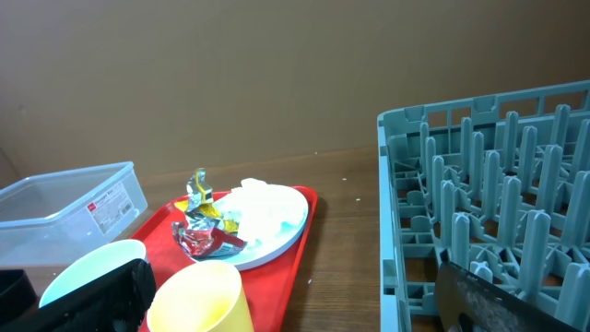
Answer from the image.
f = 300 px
From the end effector fingertips to the yellow cup it is 21.3cm.
